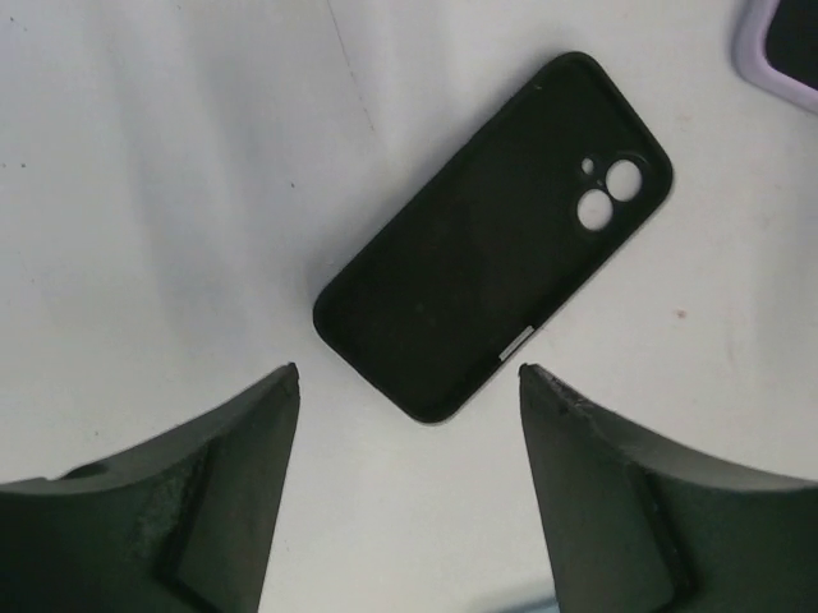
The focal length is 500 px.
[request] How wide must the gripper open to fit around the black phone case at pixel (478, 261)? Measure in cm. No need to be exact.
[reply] About 8 cm.
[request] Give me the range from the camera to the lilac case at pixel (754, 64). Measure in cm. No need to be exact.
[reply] About 20 cm.
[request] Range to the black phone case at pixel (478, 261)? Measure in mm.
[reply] About 206 mm.
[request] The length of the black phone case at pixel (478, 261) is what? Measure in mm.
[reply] About 155 mm.
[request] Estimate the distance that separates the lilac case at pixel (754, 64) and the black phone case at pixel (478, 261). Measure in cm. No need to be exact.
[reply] About 14 cm.
